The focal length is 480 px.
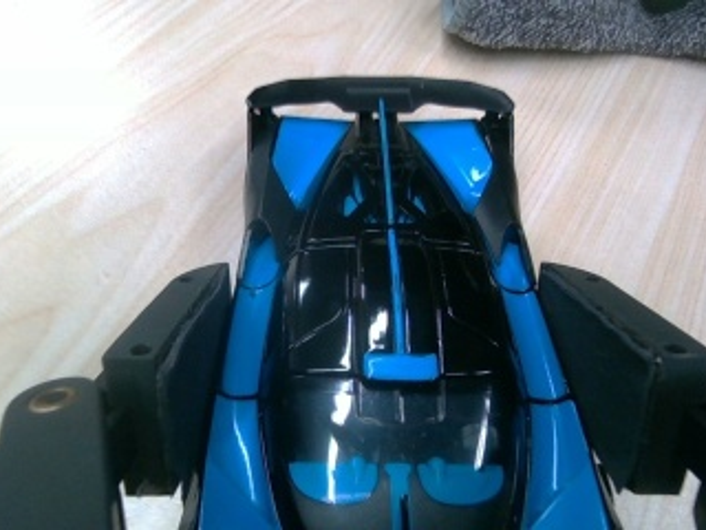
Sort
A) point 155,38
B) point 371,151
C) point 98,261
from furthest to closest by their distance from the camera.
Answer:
1. point 155,38
2. point 98,261
3. point 371,151

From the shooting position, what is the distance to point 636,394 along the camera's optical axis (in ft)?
0.215

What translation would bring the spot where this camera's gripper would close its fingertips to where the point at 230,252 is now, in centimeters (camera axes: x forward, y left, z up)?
(2.2, 4.1, 1.1)

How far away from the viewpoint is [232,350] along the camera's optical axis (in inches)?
3.16

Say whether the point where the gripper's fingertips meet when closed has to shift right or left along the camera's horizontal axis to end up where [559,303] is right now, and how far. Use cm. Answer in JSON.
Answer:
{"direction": "right", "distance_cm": 3.0}

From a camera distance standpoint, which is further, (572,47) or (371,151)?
(572,47)

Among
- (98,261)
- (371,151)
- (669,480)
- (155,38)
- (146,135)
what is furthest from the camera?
(155,38)

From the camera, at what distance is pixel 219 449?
0.233 ft

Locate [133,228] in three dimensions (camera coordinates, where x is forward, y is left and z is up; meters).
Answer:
(0.137, 0.064, 0.011)

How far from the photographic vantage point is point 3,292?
0.411 ft

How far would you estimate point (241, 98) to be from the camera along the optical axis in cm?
16.2

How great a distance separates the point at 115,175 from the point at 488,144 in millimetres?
110

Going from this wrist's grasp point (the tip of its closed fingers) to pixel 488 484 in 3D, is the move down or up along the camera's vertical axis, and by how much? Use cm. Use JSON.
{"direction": "down", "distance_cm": 2.4}

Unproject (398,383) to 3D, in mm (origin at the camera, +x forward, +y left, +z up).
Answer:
(73, -7, -18)

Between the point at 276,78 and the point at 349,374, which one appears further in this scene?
the point at 276,78

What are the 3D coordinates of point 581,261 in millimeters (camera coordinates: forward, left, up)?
(142, -67, 1)

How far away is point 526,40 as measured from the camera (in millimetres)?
177

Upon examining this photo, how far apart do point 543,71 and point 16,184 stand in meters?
0.182

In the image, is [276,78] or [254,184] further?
[276,78]

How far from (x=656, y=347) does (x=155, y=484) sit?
0.231ft

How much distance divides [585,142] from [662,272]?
5.0 cm

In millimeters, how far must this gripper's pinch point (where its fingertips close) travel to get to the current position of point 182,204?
69

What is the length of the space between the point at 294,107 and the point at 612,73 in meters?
0.135

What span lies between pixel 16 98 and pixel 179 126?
0.057m

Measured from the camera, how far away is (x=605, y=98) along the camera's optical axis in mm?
174

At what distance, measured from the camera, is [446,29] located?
0.184m

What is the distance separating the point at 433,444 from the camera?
0.071m
